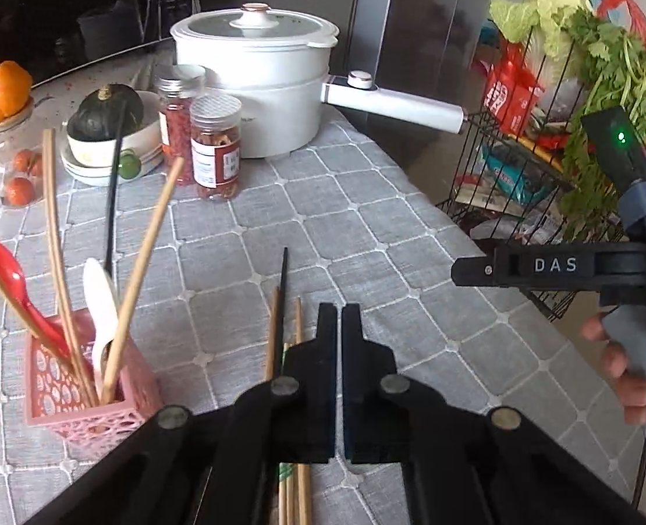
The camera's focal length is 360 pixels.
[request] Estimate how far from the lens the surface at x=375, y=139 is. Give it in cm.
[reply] 75.8 centimetres.
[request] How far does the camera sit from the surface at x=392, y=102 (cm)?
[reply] 45.1 centimetres.
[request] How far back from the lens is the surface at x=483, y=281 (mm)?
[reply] 201 millimetres.
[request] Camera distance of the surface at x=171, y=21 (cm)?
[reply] 49.8 centimetres.
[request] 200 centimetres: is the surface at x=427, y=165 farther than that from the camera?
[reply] No.
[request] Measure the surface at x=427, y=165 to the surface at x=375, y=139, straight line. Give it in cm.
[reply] 44.0 centimetres.
